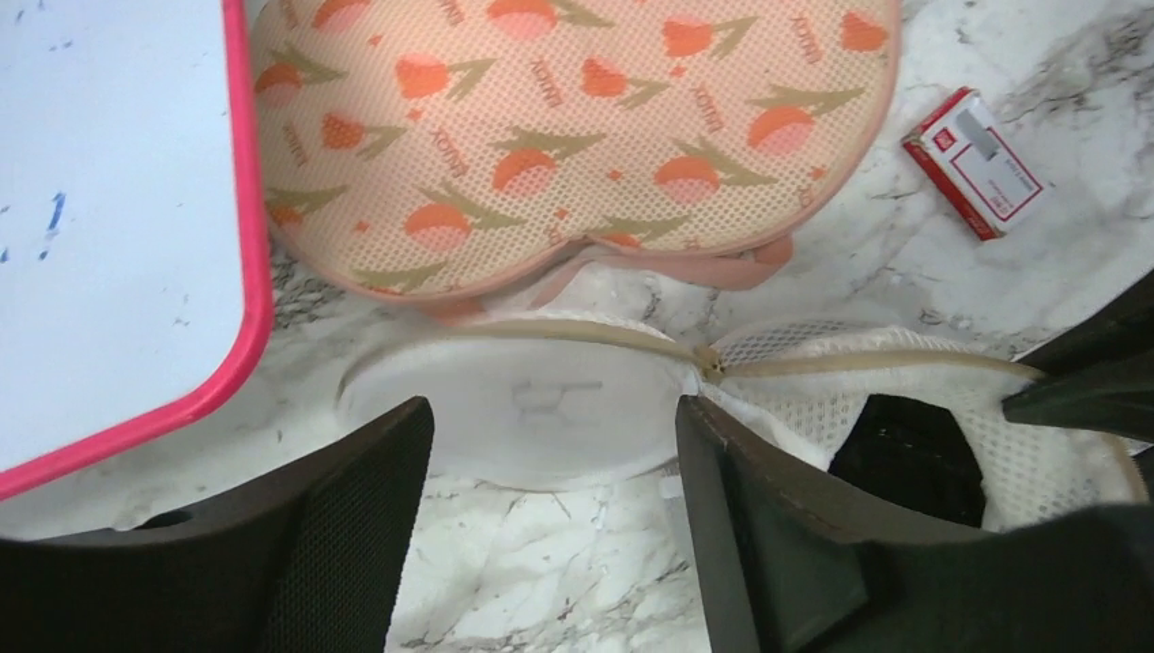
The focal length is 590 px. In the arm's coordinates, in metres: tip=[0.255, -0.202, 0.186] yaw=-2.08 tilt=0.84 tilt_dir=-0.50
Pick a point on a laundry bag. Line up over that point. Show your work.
Laundry bag: at (498, 135)
Spot straight below the gripper: (569, 356)
Gap right in the image ≈ -0.029 m
Gap up in the image ≈ 0.104 m
Image right, in the arm's axes = (cos(yaw), sin(yaw)) = (cos(-2.08), sin(-2.08)) = (-0.487, -0.873)
Image up, in the arm's axes = (-sin(yaw), cos(yaw)) = (0.873, -0.487)
Move = gap right × image right + gap up × image up = -0.029 × (-0.487, -0.873) + 0.104 × (0.873, -0.487) = (0.105, -0.025) m
Target = tip + move = (0.255, -0.202) + (0.105, -0.025) = (0.360, -0.227) m
Distance to move = √(0.105² + (-0.025)²) = 0.108 m
Lined up already (within 0.02 m)? 0.108 ≥ 0.02, so no
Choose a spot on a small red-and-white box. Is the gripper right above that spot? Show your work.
Small red-and-white box: at (991, 187)
Spot straight below the gripper: (569, 356)
Gap right in the image ≈ 0.217 m
Gap up in the image ≈ 0.088 m
Image right, in the arm's axes = (cos(yaw), sin(yaw)) = (cos(-2.08), sin(-2.08)) = (-0.487, -0.873)
Image up, in the arm's axes = (-sin(yaw), cos(yaw)) = (0.873, -0.487)
Move = gap right × image right + gap up × image up = 0.217 × (-0.487, -0.873) + 0.088 × (0.873, -0.487) = (-0.029, -0.232) m
Target = tip + move = (0.255, -0.202) + (-0.029, -0.232) = (0.226, -0.434) m
Distance to move = √((-0.029)² + (-0.232)²) = 0.234 m
Lined up (within 0.02 m)? 0.234 ≥ 0.02, so no
